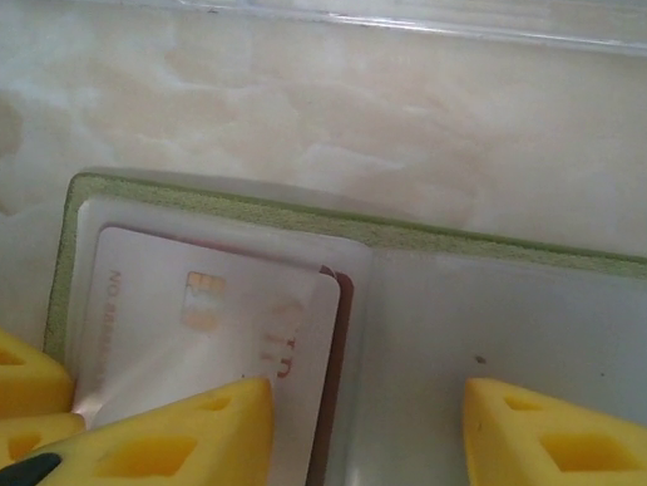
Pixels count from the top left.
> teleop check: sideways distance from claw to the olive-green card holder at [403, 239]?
right by 0.007 m
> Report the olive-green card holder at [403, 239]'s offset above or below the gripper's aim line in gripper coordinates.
up by 0.023 m
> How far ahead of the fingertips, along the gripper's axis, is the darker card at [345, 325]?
0.016 m
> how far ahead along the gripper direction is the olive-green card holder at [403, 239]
0.023 m
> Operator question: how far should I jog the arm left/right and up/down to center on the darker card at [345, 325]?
left by 0.005 m / up by 0.006 m
